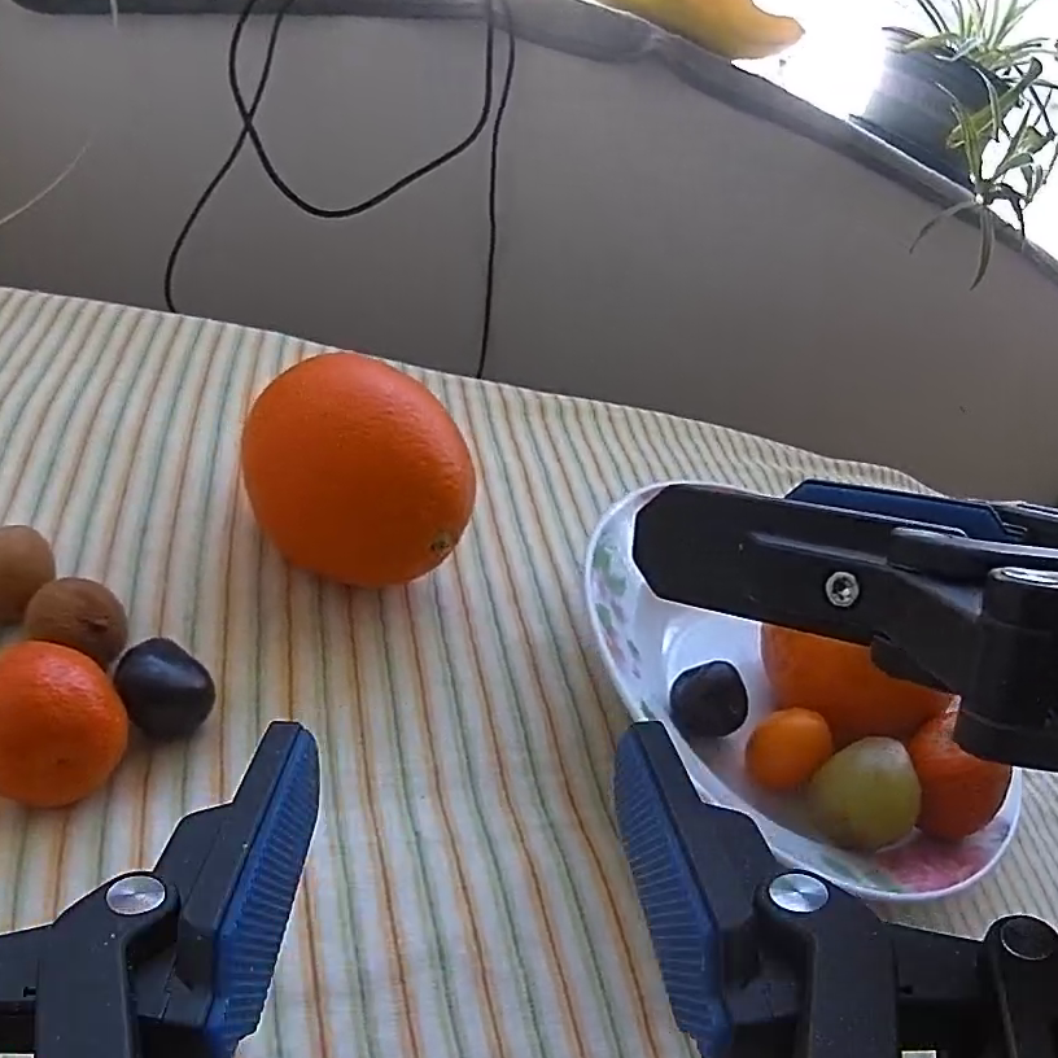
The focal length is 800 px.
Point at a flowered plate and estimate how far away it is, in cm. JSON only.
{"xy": [651, 637], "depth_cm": 24.4}
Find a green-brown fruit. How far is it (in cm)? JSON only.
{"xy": [3, 572], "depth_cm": 18.3}
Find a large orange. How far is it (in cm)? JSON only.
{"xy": [355, 467], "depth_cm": 20.9}
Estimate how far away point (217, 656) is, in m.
0.206
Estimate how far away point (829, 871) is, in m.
0.172
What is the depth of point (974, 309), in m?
0.591
